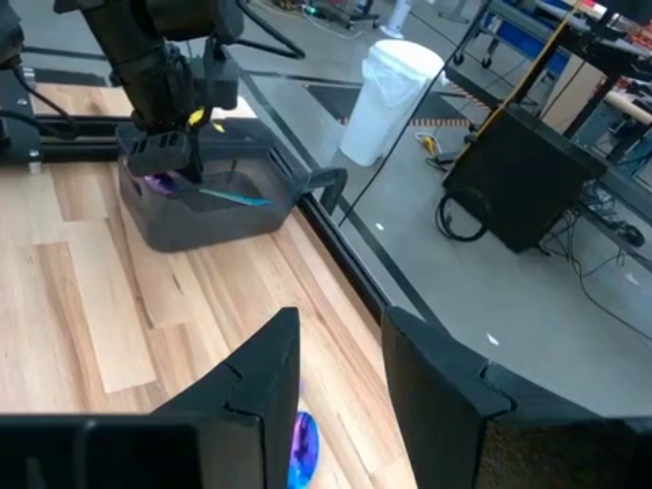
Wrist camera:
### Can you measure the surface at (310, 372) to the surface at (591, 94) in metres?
3.07

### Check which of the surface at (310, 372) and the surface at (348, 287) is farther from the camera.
surface at (348, 287)

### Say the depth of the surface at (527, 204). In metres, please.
2.25

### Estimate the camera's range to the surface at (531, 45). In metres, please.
3.80

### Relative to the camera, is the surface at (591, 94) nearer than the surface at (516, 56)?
yes

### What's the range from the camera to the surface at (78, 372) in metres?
0.35

